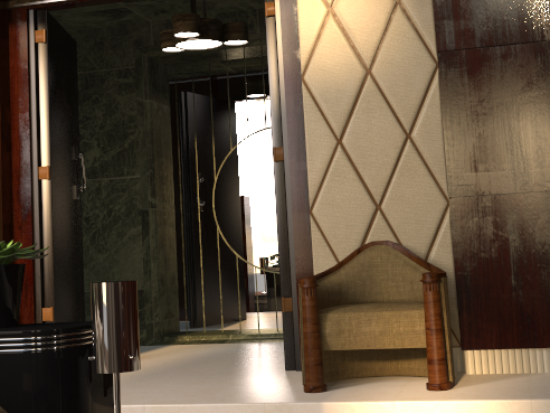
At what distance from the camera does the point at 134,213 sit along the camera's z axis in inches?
244

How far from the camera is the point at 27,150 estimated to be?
15.7 feet

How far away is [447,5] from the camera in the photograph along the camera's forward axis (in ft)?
13.5

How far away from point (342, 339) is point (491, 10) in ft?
4.85

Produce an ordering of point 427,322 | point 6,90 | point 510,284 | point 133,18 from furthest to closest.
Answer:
point 133,18 → point 6,90 → point 510,284 → point 427,322

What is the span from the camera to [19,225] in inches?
188

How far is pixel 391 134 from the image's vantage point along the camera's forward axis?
13.9 ft

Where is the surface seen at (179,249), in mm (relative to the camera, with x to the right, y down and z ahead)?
(-622, 273, 6468)

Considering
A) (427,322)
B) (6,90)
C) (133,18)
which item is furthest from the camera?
(133,18)

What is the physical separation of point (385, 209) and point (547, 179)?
2.22 ft

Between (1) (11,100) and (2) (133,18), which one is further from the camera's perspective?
(2) (133,18)

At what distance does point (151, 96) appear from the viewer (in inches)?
251

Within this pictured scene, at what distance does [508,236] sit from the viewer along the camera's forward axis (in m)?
4.03

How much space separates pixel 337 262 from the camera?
4.29 m

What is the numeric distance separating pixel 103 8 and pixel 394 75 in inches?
89.8

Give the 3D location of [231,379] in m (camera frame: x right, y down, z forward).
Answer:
(-0.18, 0.73, 4.28)

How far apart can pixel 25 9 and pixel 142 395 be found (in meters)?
2.06

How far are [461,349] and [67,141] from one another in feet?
7.67

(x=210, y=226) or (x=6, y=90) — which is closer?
(x=6, y=90)

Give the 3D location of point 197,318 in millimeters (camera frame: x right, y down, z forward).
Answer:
(-500, 712, 6425)

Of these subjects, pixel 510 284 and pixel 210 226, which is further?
pixel 210 226

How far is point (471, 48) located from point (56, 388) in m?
2.53

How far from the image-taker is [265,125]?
20.9 ft
